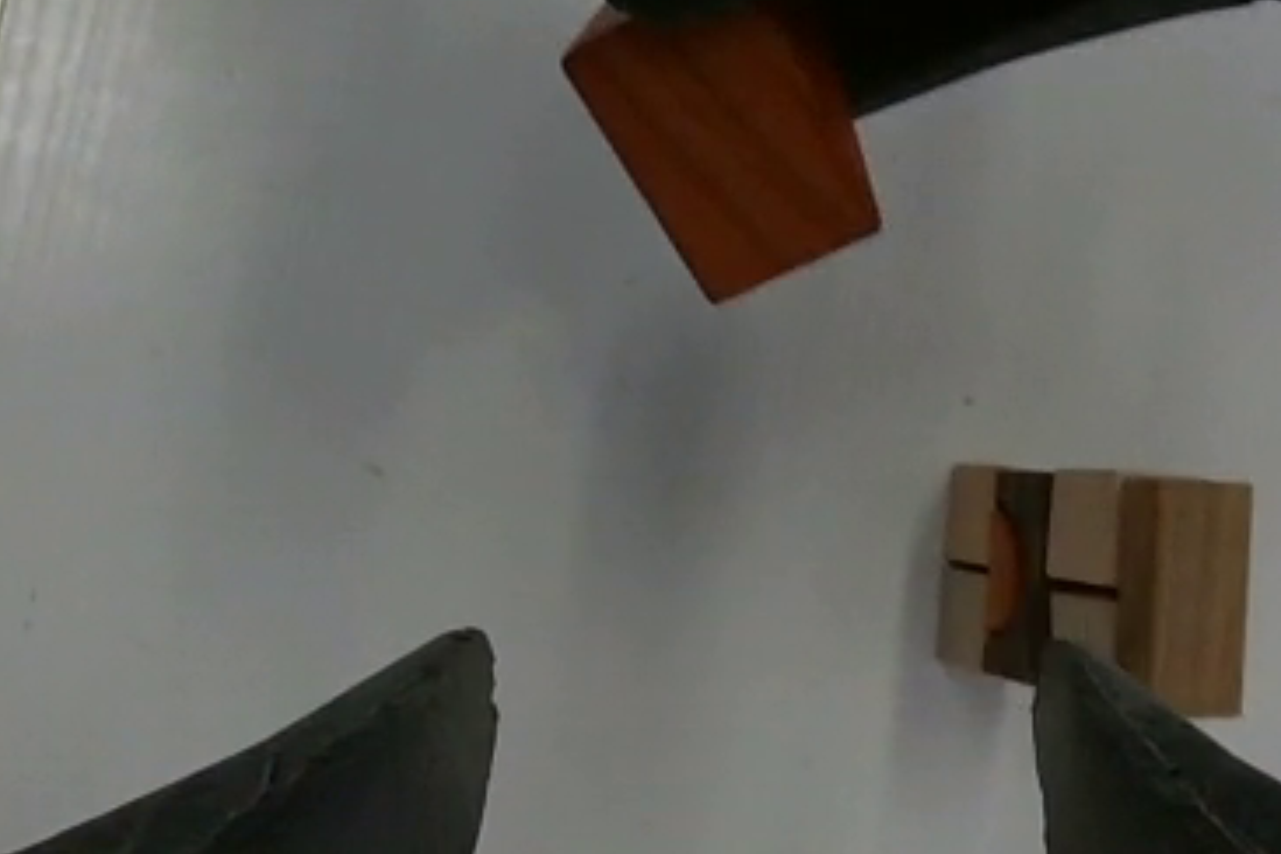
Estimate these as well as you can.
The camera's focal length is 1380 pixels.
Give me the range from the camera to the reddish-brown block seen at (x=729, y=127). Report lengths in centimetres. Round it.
19cm.
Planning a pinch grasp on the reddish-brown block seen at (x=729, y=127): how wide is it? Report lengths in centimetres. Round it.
3cm.
